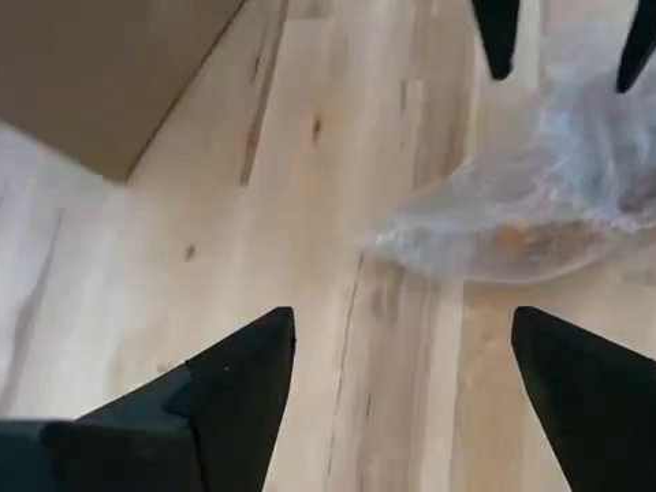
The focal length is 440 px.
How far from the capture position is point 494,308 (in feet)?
0.969

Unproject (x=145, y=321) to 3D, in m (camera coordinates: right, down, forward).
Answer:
(-0.144, 0.061, 0.366)

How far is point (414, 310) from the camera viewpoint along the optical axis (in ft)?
1.016

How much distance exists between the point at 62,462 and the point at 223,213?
0.347 metres

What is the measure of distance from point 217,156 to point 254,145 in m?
0.034

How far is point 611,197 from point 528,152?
0.067 m

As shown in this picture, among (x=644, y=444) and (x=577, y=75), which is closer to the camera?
(x=644, y=444)

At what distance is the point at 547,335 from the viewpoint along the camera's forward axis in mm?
86

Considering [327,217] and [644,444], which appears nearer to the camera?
[644,444]

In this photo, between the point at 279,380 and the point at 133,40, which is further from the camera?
the point at 133,40

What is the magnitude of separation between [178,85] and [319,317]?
0.804ft

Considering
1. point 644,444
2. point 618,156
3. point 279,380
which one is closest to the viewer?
point 644,444

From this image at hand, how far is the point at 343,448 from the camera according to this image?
0.296 metres

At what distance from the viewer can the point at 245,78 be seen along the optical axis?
413mm

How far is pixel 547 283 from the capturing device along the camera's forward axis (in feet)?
0.952

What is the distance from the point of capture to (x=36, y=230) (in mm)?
425

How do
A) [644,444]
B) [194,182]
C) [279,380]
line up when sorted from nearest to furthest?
[644,444] → [279,380] → [194,182]

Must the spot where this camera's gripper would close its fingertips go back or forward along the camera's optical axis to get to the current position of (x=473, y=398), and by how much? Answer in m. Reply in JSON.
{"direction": "forward", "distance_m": 0.174}

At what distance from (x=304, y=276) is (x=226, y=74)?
213 millimetres

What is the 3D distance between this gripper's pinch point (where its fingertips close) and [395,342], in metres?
0.206

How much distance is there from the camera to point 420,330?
1.000 feet

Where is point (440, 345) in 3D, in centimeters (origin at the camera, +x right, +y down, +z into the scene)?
(7.8, 6.8, 29.8)

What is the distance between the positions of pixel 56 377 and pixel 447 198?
34.1 centimetres

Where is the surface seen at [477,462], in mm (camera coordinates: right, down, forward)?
(95, 138, 270)

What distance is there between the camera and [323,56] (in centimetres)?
39.7

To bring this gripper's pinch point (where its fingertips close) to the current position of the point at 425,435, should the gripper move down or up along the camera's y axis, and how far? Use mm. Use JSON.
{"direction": "down", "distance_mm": 104}

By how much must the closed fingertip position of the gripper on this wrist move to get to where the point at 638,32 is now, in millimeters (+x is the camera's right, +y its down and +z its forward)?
(110, -110, 65)
